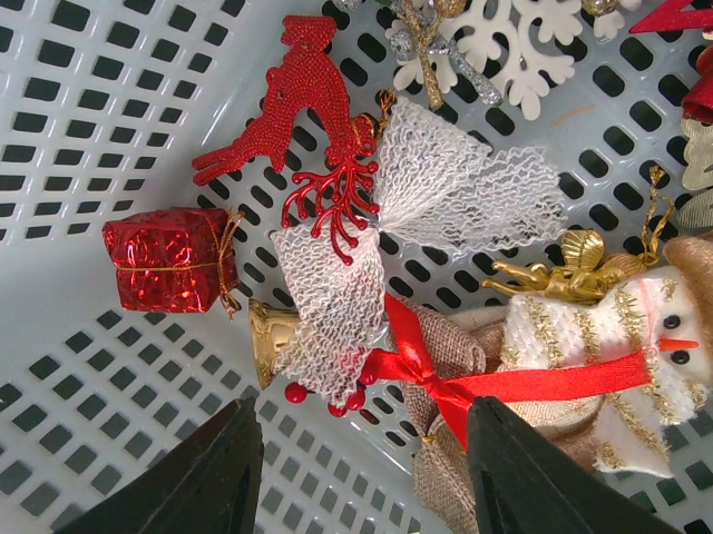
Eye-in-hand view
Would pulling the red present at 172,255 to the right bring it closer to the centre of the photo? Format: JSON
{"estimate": "yes"}
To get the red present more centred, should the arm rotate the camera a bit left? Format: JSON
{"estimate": "yes"}
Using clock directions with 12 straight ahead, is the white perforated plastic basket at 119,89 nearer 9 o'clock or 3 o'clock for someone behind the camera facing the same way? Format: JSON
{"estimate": "9 o'clock"}
